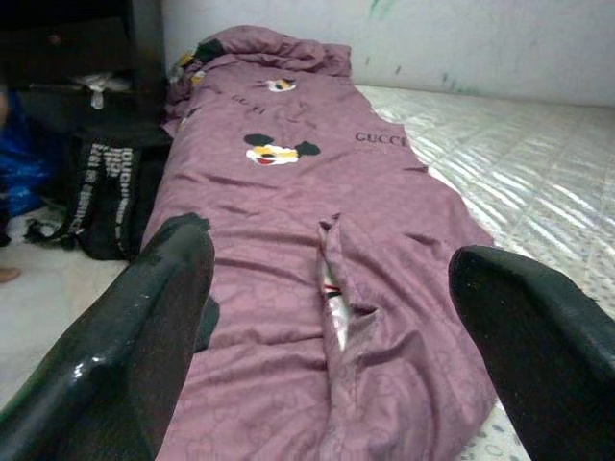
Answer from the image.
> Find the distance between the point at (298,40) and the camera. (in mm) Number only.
1242
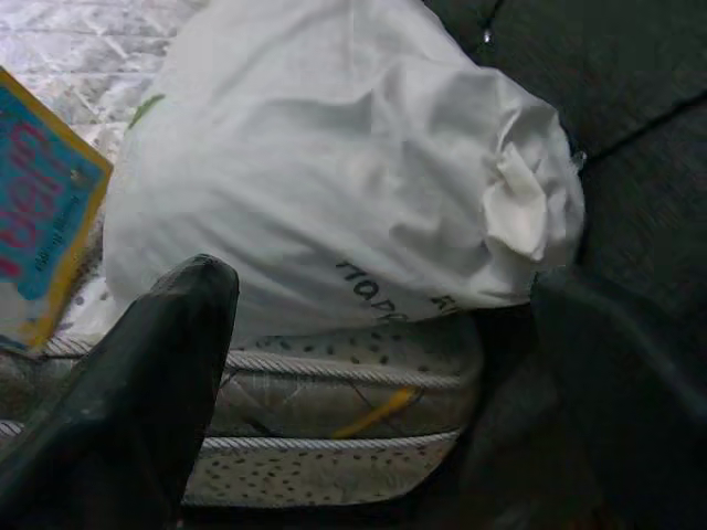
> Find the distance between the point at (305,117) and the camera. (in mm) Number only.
284
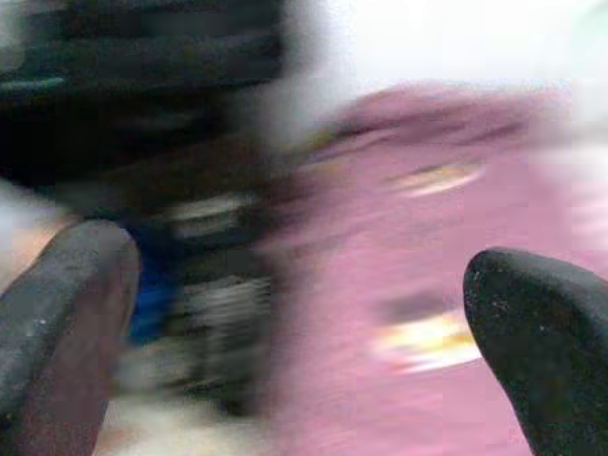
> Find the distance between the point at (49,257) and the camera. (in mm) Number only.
79
